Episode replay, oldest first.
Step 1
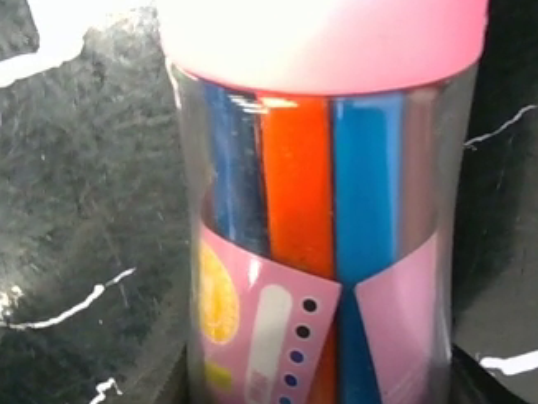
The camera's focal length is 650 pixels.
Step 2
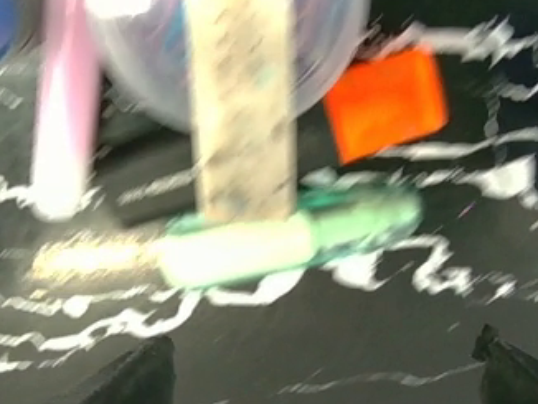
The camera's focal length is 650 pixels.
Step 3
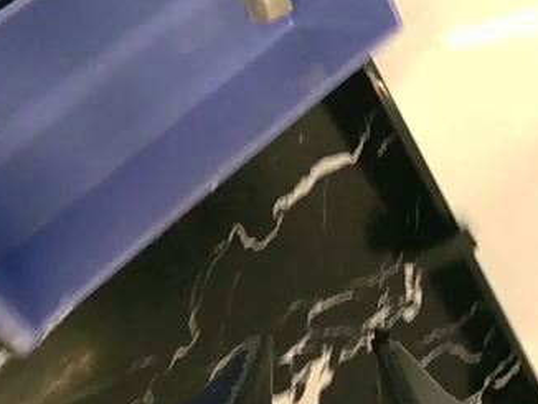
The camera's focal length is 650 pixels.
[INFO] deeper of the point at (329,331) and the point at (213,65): point at (329,331)
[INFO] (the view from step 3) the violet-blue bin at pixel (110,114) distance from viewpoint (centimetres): 26
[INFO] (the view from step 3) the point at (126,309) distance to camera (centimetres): 28
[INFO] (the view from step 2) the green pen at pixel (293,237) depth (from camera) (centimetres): 21
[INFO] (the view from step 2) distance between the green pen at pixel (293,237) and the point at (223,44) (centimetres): 9
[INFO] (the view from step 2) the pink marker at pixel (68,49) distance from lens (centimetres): 17
